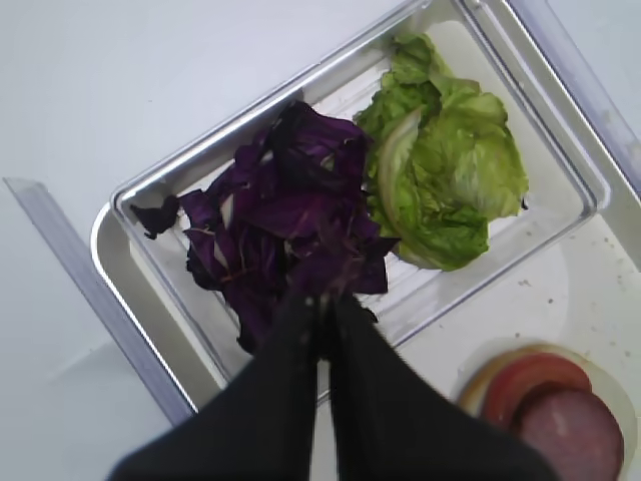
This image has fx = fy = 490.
- Estimate depth: the point at (583, 164).
1. 251 mm
2. 124 mm
3. 61 mm
- 1.
- How far is the point at (209, 174) from me, looking through this camera?
1. 129 mm
2. 1182 mm
3. 565 mm
4. 270 mm
- 4.
- Estimate the distance from the camera to the point at (20, 255).
1. 170 mm
2. 267 mm
- 2.
- What's the camera's distance to the point at (590, 156)?
1. 275 mm
2. 143 mm
3. 530 mm
- 1.
